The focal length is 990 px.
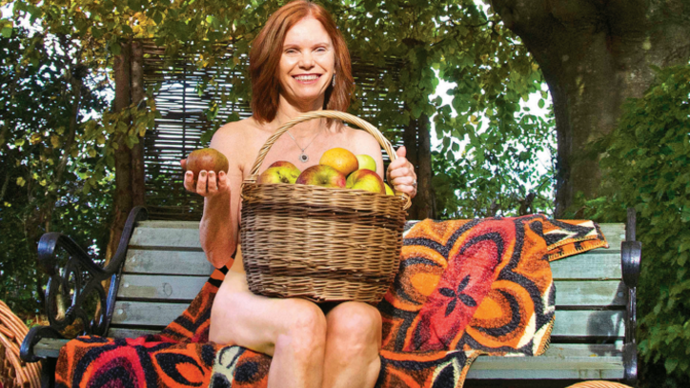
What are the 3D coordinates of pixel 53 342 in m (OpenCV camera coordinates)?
(-0.96, 0.49, 3.26)

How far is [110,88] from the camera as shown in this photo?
7.56 meters

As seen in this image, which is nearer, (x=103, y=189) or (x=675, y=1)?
(x=675, y=1)

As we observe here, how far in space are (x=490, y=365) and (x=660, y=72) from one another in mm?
2131

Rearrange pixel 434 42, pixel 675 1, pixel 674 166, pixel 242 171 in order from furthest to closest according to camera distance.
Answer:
pixel 434 42 > pixel 675 1 > pixel 674 166 > pixel 242 171

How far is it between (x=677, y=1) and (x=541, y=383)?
3.70m

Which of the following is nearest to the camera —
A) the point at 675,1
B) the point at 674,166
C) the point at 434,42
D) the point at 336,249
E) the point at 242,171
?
the point at 336,249

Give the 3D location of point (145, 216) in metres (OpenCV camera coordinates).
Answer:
(-0.87, 0.10, 4.34)

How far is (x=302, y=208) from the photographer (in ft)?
8.95

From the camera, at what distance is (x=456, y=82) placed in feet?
22.8

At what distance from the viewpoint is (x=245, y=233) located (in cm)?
289

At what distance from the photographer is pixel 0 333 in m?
3.42

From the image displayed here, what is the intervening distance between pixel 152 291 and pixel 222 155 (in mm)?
1153

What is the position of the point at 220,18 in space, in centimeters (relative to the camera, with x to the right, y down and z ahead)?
(-77, -108, 621)

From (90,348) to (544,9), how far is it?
12.8 ft

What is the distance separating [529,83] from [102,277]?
4.46 meters

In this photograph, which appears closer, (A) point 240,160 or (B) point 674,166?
(A) point 240,160

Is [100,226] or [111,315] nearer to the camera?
[111,315]

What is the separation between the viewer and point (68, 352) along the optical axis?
312cm

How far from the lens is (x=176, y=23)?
19.9 feet

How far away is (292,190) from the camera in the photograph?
8.96 ft

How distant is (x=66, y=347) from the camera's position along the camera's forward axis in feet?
10.3

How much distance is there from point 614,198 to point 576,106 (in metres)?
1.37
